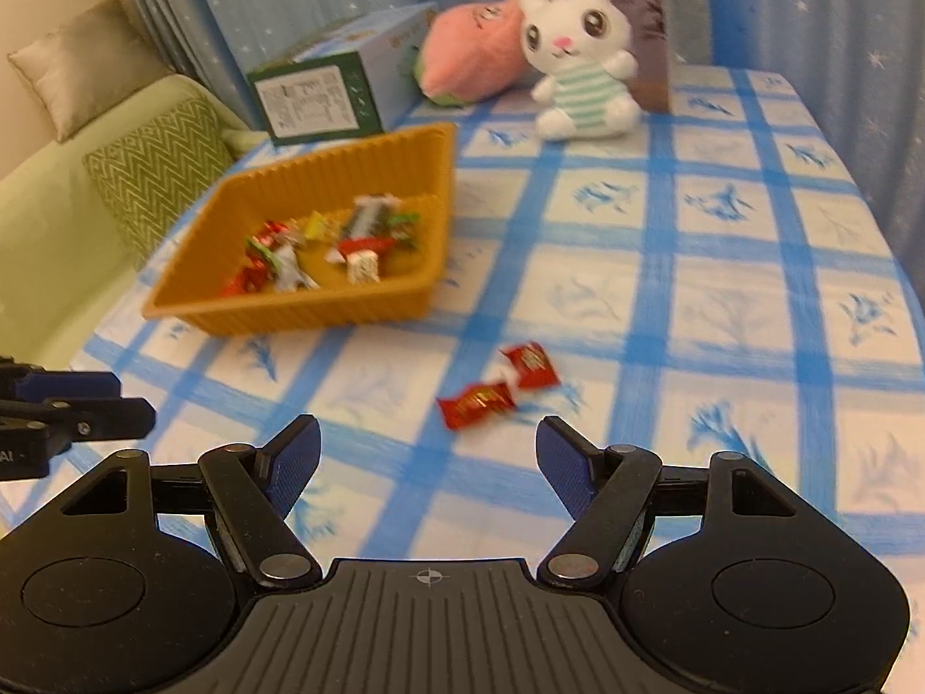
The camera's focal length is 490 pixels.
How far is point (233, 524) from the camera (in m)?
0.066
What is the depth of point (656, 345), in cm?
30.1
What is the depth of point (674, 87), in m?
0.542
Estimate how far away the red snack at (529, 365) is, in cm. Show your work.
Actual span ~ 3.0 cm
Edge pixels: (520, 345), (541, 388)
Span in pixels = sqrt((541 - 520)**2 + (388 - 345)**2) = 48 px
Depth = focal length * actual span / span in pixels = 490 * 3.0 / 48 = 30.6 cm
